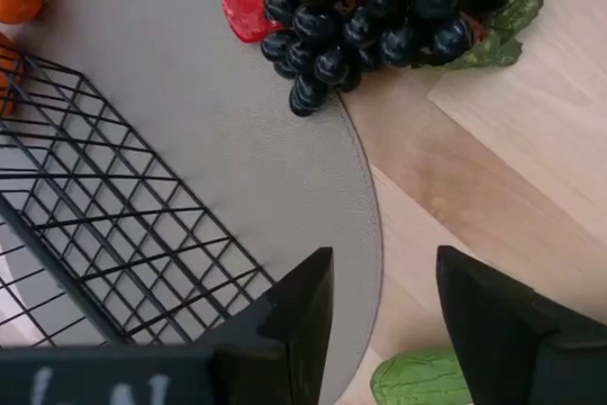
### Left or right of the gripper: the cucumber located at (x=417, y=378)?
Right

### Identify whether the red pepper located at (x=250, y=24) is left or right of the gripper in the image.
Left

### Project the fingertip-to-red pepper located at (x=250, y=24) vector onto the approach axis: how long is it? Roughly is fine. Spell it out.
One hundred thirty-one millimetres

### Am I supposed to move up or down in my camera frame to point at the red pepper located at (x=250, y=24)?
Up

